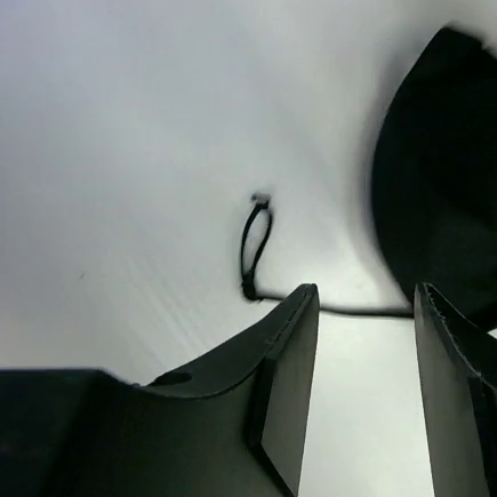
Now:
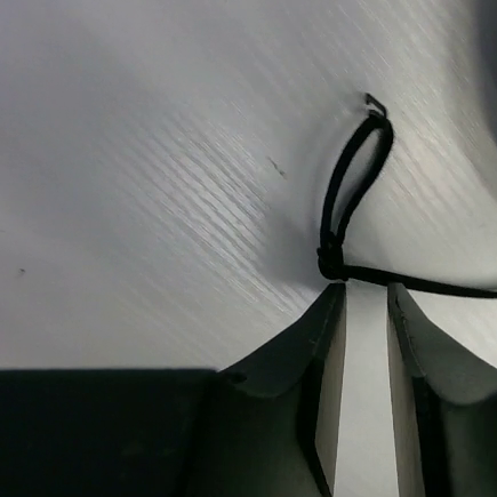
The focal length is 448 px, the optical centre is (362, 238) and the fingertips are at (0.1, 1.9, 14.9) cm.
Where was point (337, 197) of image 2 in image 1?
[248, 250]
